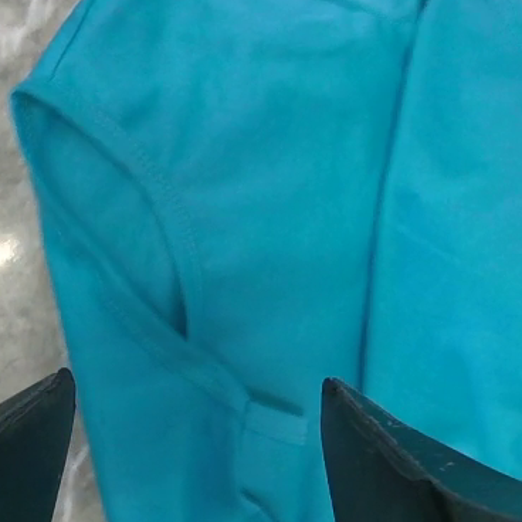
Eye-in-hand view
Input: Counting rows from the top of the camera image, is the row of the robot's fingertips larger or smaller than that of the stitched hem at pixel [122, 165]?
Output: larger
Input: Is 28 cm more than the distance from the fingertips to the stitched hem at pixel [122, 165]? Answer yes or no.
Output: yes
